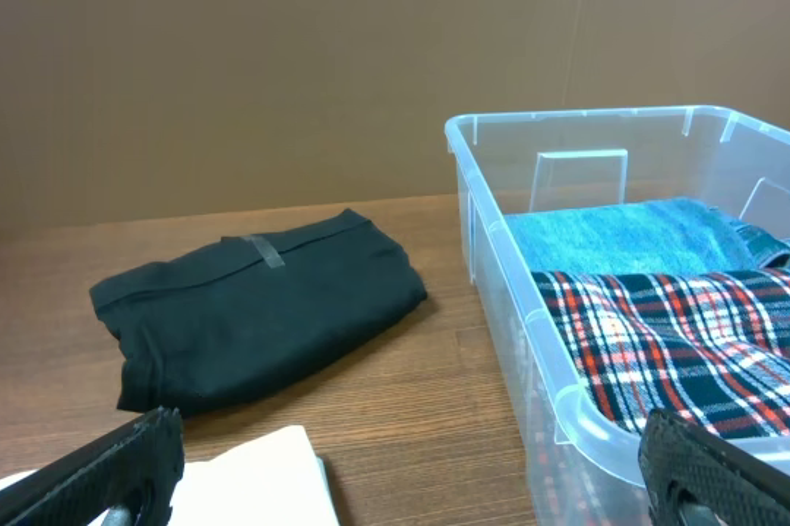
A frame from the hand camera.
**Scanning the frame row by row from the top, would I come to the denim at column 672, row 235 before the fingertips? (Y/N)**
Y

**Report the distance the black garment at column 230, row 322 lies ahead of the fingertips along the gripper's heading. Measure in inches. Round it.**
about 9 in

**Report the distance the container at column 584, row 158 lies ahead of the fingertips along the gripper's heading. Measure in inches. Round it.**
about 16 in

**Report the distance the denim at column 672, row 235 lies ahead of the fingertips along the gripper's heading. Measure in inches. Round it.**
about 11 in

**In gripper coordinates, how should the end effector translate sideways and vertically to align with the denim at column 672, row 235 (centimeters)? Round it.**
21 cm to the right, 7 cm down

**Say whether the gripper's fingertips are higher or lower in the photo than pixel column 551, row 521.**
higher

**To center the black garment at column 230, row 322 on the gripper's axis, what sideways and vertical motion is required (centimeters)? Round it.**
13 cm to the left, 12 cm down

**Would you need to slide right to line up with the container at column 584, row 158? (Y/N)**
Y

